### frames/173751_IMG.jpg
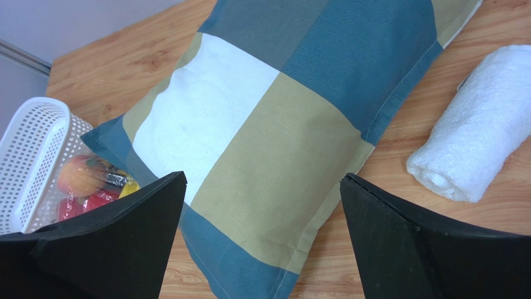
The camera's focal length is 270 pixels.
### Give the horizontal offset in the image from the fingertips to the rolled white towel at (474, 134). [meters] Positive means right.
+0.225

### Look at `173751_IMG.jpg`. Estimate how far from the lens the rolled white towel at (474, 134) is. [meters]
0.280

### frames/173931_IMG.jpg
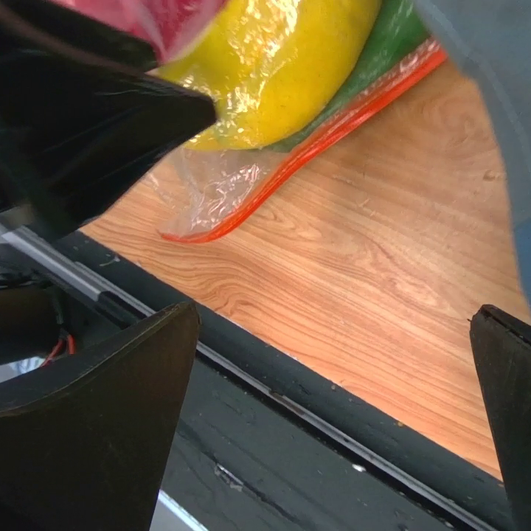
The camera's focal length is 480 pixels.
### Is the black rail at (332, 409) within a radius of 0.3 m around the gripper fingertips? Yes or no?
Yes.

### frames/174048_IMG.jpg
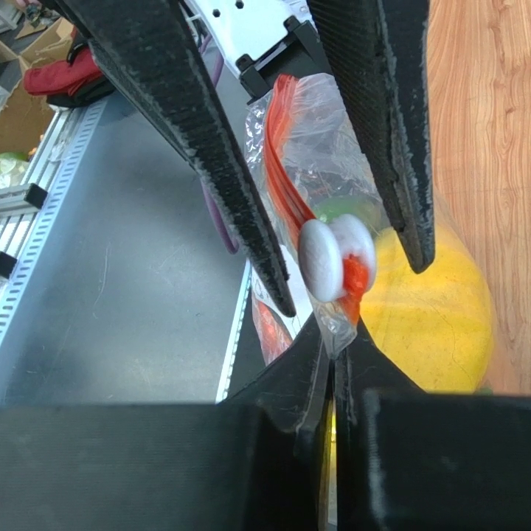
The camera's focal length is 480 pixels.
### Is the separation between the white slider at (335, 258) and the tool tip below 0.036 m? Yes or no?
No.

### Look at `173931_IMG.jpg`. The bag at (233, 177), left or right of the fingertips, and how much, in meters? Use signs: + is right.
-0.066

